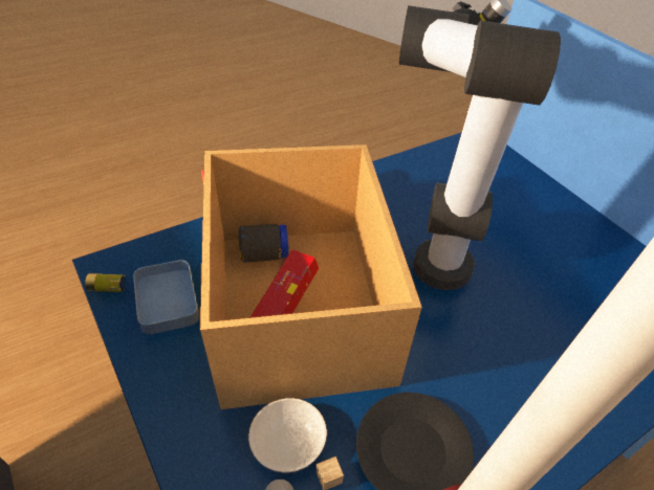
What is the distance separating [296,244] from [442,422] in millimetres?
481

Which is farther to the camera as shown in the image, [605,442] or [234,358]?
[605,442]

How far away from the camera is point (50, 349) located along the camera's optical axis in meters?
1.606

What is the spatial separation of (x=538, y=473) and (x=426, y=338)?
49.3cm

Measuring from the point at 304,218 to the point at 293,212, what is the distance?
0.029m

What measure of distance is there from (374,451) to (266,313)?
279 mm

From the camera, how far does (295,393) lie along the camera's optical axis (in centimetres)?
81.8

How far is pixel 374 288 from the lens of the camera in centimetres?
95.1

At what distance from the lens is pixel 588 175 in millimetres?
1206

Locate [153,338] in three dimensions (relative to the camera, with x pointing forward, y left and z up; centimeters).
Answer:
(91.3, 30.7, -16.7)

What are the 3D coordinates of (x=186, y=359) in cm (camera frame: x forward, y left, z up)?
(88.4, 24.3, -19.9)

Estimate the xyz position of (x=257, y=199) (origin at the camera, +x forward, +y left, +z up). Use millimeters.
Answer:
(1025, 138, 90)

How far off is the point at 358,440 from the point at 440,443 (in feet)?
0.435

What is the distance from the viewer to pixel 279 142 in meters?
2.449

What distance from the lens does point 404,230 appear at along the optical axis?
113.7 centimetres

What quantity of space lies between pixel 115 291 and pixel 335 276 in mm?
417

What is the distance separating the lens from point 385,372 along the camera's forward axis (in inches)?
32.08

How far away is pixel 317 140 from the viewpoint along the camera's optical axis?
247.6cm

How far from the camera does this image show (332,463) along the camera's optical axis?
0.730 metres
